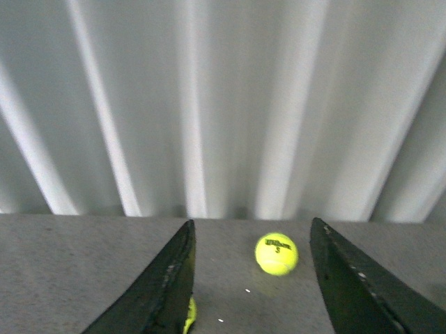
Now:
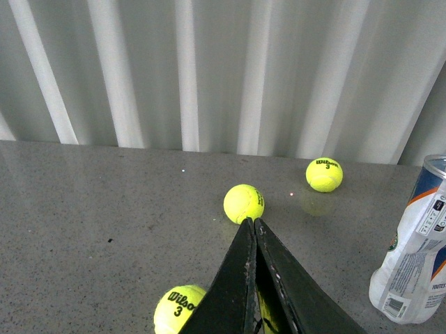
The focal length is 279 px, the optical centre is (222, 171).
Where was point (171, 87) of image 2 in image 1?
[100, 151]
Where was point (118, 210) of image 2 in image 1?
[23, 321]
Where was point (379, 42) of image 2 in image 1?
[335, 100]
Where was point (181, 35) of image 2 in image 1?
[97, 101]
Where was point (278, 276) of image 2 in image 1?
on the gripper
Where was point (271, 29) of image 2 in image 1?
[202, 93]
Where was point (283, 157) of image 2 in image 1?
[239, 219]
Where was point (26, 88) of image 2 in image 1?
out of view
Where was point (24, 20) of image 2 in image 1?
out of view
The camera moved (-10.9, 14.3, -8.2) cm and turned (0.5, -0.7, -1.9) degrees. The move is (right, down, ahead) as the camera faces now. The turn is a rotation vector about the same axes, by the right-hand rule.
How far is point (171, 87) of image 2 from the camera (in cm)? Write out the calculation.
In image 1: (100, 151)
Lens distortion: small
Without the rotation = (100, 151) rotated by (-0.5, 0.7, 1.9) degrees = (105, 150)
Shift in x = 105 − 171 = -66 px
Pixels from centre = 105 − 222 = -117 px
Depth = (focal length × move right − pixels from centre × move ahead) ÷ shift = (279 × (-10.9) − (-117) × (-8.2)) ÷ (-66) = (-3041.1 − 959.4) ÷ (-66) = -4000.5 ÷ (-66) = 60.6 cm
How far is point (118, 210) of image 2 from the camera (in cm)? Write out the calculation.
In image 1: (23, 321)
Lens distortion: small
Without the rotation = (23, 321) rotated by (-0.5, 0.7, 1.9) degrees = (22, 316)
Shift in y = 316 − 210 = 106 px
Pixels from centre = 316 − 171 = 145 px
Depth = (focal length × move down − pixels from centre × move ahead) ÷ shift = (279 × 14.3 − 145 × (-8.2)) ÷ 106 = (3989.7 − (-1189)) ÷ 106 = 5178.7 ÷ 106 = 48.9 cm
